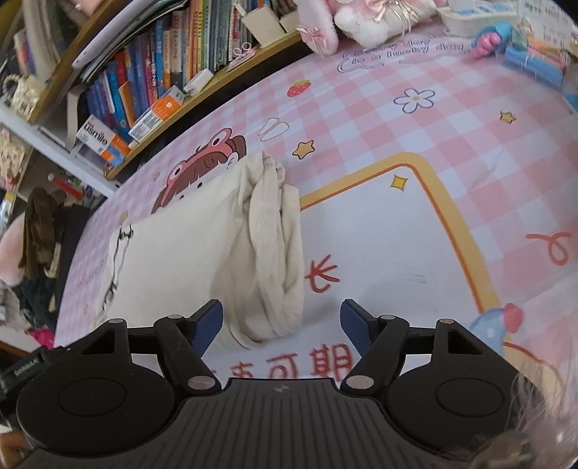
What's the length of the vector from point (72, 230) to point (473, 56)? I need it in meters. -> roughly 0.979 m
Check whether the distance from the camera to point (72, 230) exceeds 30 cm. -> yes
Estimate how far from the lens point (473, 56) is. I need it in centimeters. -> Around 18.7 cm.
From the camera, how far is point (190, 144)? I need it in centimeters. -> Point (190, 144) sits about 43.4 cm away.
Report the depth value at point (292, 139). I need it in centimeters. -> Roughly 27.7 cm.
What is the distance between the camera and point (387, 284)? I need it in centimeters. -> Maybe 15.7 cm.
